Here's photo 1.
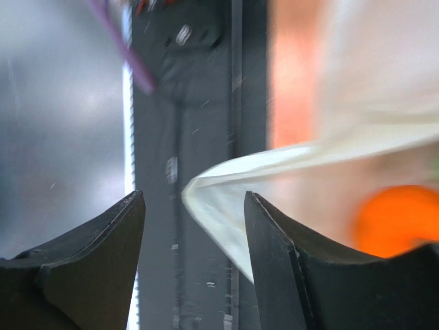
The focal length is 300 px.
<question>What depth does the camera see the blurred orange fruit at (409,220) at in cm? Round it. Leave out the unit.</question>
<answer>23</answer>
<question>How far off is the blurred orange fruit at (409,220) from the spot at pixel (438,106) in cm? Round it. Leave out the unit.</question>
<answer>9</answer>
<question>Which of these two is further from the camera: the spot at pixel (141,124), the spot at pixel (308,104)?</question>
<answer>spot at pixel (141,124)</answer>
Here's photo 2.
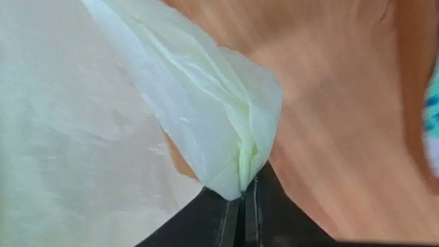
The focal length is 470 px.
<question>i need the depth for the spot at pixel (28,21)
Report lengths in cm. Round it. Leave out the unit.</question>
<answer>20</answer>
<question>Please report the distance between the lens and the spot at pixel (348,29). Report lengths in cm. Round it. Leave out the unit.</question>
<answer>24</answer>
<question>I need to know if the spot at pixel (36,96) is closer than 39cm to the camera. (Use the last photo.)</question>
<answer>yes</answer>
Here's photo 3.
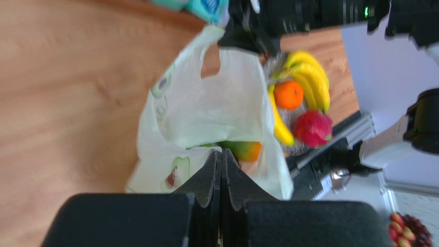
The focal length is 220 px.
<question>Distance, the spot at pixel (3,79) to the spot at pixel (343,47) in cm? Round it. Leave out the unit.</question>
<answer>89</answer>
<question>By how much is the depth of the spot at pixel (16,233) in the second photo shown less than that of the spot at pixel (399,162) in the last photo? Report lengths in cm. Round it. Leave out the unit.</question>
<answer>60</answer>
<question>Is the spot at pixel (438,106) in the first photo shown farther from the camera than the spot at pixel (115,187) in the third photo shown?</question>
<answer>no</answer>
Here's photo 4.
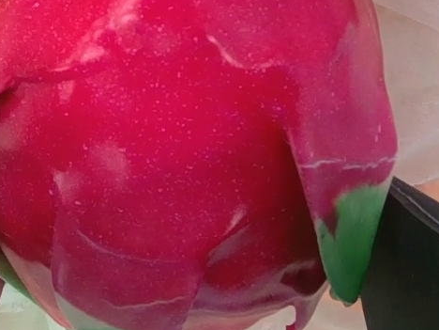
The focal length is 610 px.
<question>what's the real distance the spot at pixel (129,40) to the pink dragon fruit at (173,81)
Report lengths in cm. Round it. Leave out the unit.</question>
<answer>1</answer>
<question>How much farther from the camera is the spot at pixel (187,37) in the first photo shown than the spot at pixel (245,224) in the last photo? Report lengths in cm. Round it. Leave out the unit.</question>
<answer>19</answer>
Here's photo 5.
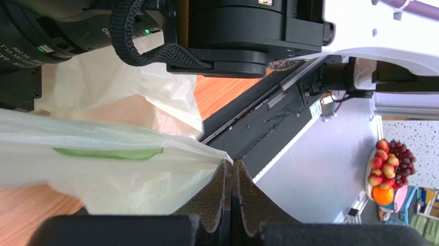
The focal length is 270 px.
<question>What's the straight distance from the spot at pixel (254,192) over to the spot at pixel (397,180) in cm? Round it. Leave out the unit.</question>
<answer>99</answer>
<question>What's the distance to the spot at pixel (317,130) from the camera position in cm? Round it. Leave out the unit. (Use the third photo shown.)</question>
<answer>52</answer>
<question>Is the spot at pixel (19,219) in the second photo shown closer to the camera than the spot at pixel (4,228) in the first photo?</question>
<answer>yes</answer>
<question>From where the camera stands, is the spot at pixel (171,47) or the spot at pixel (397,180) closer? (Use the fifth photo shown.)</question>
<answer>spot at pixel (171,47)</answer>
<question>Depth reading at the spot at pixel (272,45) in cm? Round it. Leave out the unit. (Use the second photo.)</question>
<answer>25</answer>
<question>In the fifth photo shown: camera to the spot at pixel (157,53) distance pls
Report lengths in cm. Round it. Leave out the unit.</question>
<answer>14</answer>
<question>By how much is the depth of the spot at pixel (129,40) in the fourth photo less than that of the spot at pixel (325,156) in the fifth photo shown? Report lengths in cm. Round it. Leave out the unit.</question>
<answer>60</answer>
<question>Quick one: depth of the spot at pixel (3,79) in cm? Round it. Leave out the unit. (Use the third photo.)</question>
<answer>31</answer>
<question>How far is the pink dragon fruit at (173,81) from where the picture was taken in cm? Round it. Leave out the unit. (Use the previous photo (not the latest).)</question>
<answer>10</answer>
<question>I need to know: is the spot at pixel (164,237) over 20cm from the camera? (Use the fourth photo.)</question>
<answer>no</answer>
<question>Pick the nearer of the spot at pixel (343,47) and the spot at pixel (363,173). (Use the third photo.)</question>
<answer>spot at pixel (363,173)</answer>
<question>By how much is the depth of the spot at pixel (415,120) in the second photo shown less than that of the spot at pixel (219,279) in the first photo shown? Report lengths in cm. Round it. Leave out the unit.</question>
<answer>8</answer>
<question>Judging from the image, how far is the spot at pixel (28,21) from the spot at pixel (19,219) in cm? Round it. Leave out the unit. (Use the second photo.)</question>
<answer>9</answer>
